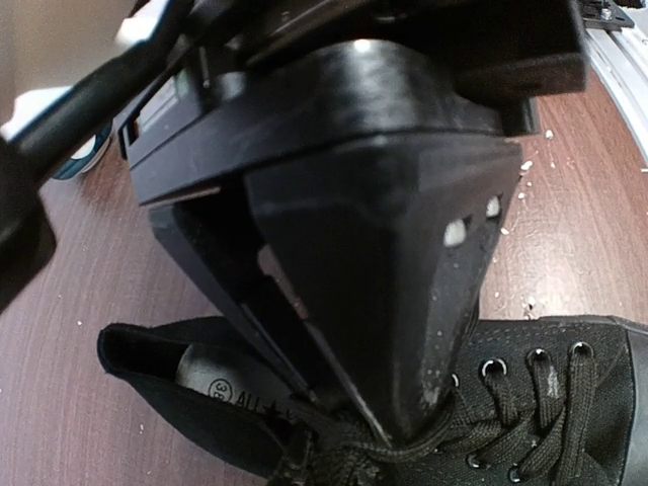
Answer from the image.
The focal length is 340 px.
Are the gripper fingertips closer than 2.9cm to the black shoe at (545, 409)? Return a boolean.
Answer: False
